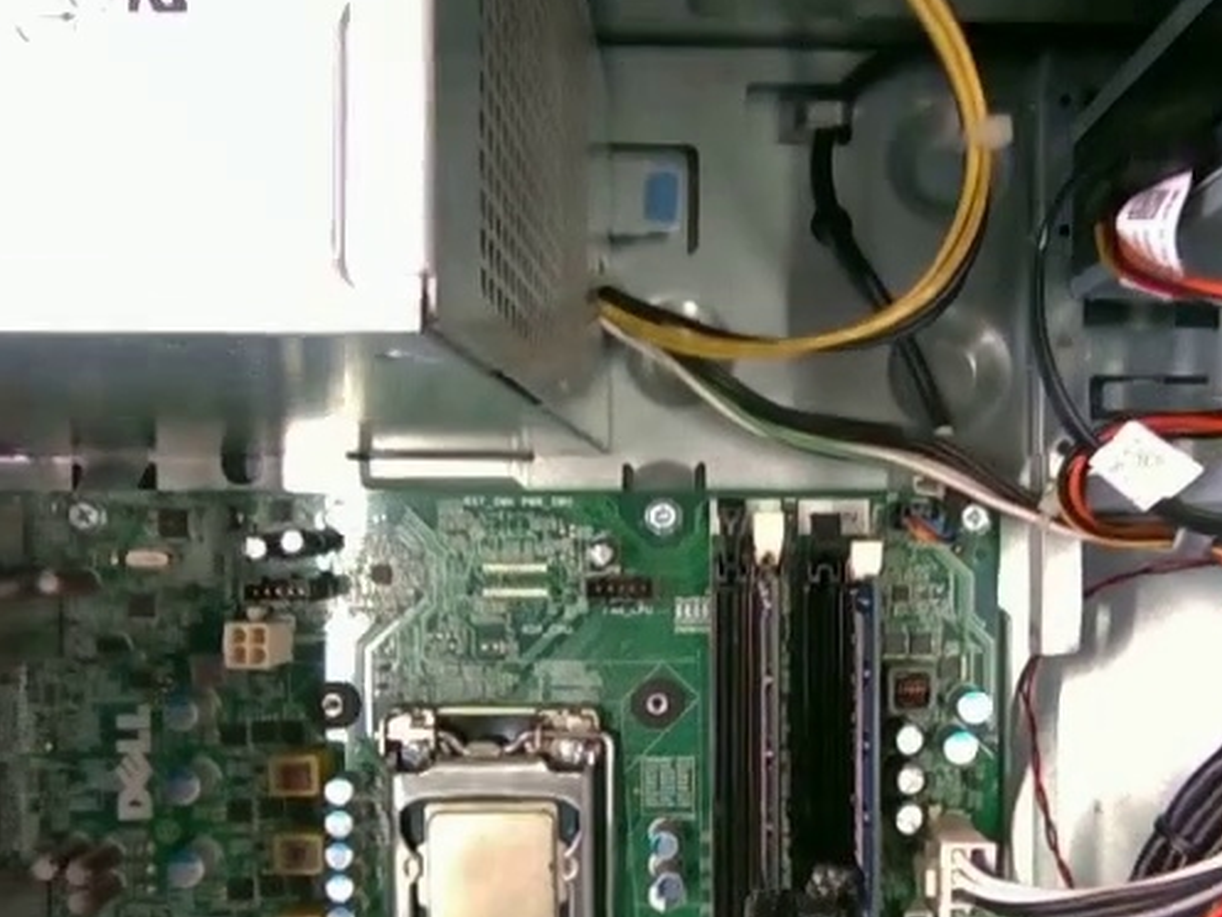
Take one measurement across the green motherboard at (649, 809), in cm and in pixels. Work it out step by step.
True size ≈ 23.3 cm
Edges: (1, 809), (999, 809)
Apparent size = 999 − 1 = 998 px
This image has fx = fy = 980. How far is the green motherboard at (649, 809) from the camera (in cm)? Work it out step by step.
Depth = focal length × true size / apparent size = 980 × 23.3 / 998 = 22.9 cm
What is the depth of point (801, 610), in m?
0.22
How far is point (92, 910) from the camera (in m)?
0.22
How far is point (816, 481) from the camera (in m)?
0.24
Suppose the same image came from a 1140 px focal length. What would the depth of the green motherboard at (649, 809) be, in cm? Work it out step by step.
Depth = focal length × true size / apparent size = 1140 × 23.3 / 998 = 26.6 cm
